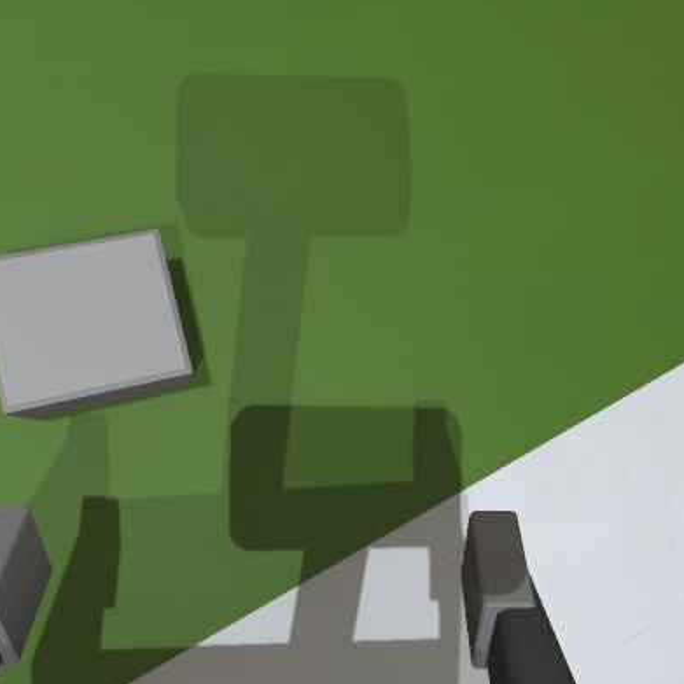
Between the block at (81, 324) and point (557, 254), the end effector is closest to the block at (81, 324).
